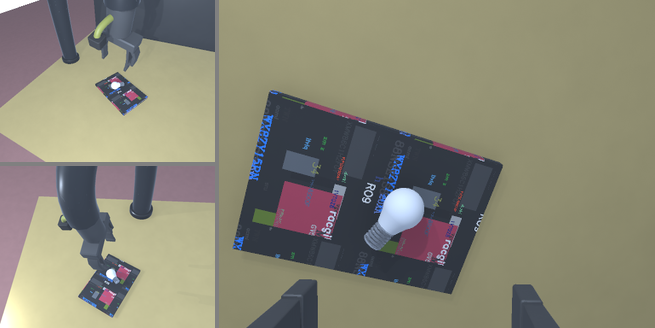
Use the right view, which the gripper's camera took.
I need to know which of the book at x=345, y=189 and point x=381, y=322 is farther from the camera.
Point x=381, y=322.
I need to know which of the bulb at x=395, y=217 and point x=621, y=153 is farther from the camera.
Point x=621, y=153.
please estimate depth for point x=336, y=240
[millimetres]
268 millimetres.
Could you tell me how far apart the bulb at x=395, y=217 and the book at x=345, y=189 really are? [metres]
0.049 metres.
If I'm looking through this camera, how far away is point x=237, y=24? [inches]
8.9 inches.
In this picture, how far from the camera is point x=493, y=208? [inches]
11.5 inches.
